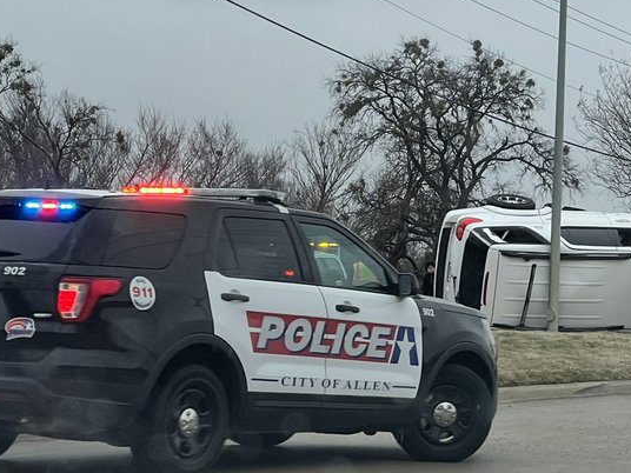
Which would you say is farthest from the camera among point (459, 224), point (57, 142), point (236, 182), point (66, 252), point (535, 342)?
point (236, 182)

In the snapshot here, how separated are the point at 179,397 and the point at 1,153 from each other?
131 ft

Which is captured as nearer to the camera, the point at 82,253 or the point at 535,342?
the point at 82,253

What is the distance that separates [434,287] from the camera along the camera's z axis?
2833 centimetres

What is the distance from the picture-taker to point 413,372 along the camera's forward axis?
11025 mm

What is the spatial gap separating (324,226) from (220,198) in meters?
1.02

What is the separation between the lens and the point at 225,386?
10.0 m

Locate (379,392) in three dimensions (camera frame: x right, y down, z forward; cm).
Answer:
(45, 108, 1083)

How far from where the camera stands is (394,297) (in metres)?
11.0

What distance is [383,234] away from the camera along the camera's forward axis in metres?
55.8

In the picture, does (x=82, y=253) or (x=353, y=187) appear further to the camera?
(x=353, y=187)

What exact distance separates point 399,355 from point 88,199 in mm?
2596

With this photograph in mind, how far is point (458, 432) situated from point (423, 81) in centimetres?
4458

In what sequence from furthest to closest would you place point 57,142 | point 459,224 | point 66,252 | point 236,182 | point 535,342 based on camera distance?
point 236,182, point 57,142, point 459,224, point 535,342, point 66,252

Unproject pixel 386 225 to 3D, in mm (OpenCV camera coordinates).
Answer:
(2537, -398, 55566)

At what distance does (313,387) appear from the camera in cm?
1043

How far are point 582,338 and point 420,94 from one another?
33619 mm

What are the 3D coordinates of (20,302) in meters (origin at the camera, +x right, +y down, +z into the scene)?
(-1.75, 0.39, 9.46)

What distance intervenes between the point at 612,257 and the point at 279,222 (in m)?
16.0

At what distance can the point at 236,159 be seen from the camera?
65.0 m

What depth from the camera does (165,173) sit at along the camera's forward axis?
50474 millimetres

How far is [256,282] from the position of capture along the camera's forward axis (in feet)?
33.4

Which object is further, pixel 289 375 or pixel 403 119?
pixel 403 119
